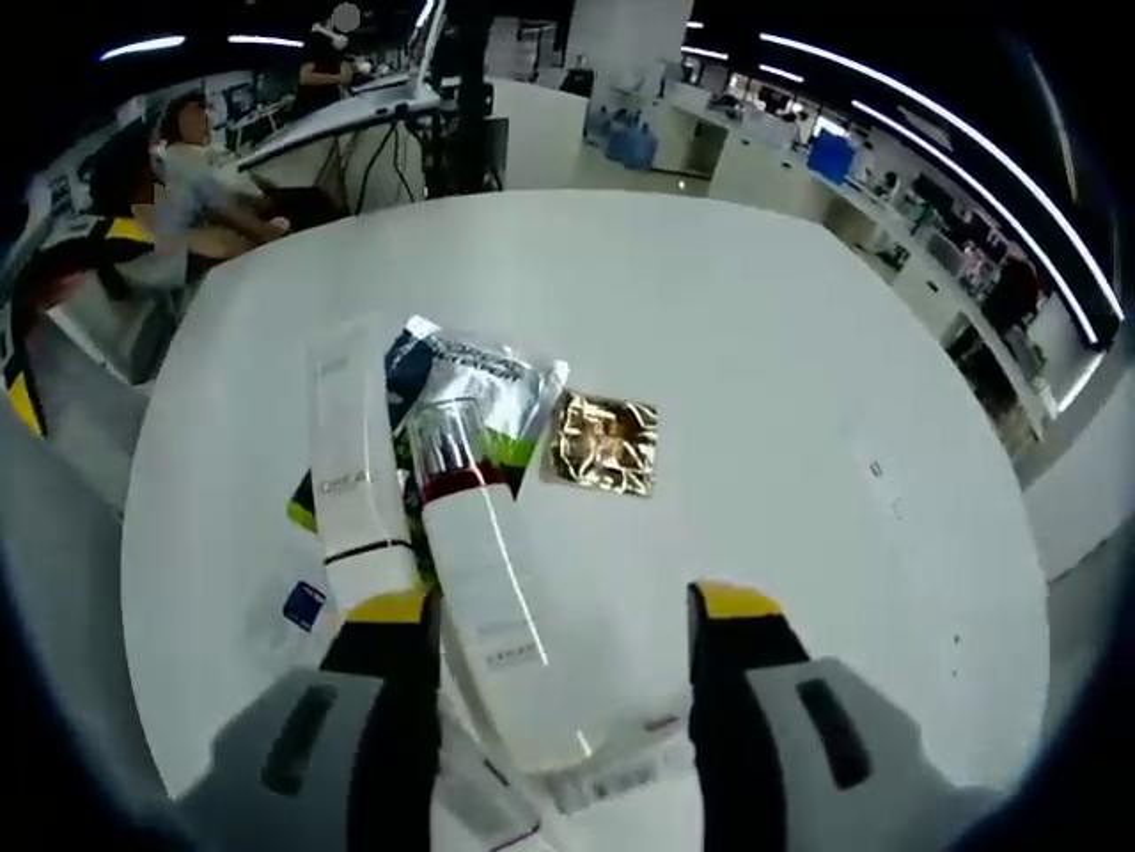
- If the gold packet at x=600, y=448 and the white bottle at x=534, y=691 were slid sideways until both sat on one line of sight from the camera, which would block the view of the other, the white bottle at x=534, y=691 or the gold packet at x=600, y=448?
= the white bottle
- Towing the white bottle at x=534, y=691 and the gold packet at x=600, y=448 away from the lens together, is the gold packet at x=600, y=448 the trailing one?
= no
